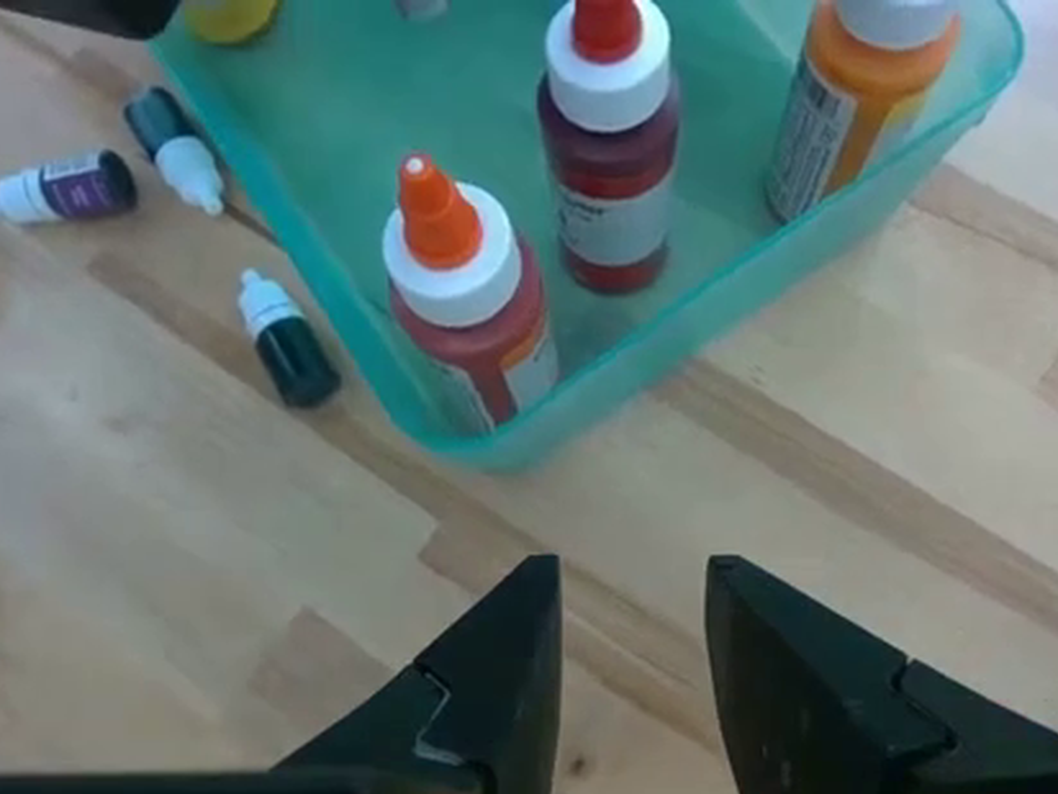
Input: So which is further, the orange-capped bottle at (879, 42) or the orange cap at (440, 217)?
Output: The orange-capped bottle
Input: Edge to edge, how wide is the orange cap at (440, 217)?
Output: 1.3 cm
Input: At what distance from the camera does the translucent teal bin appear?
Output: 29.4 cm
